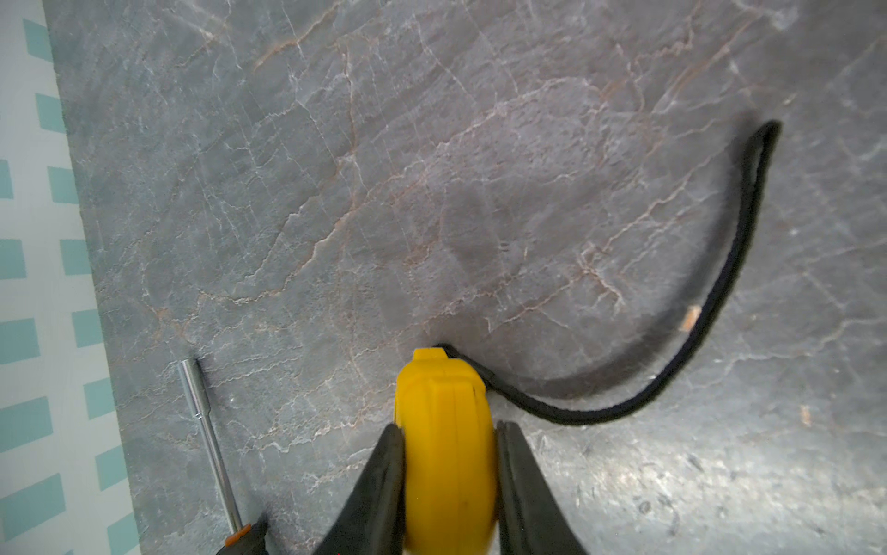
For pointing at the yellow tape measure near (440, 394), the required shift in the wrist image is up.
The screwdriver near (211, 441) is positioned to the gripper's left.
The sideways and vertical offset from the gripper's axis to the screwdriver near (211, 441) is 0.14 m left and 0.08 m down.
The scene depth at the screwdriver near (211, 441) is 0.19 m.
